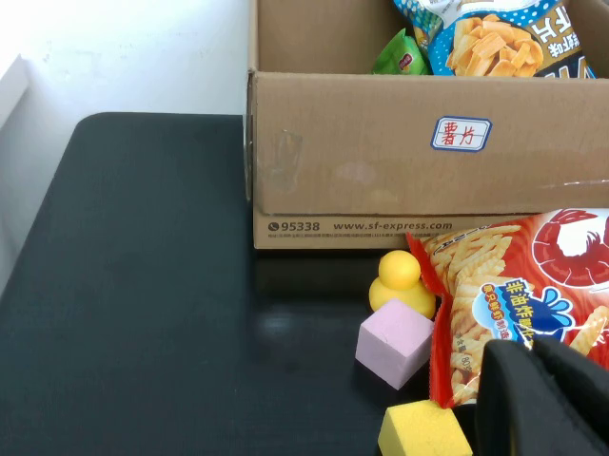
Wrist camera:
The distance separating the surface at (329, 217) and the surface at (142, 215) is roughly 16.6 cm.
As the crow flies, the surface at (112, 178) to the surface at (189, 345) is 21.5 cm.
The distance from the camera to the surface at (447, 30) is 44.5 cm.
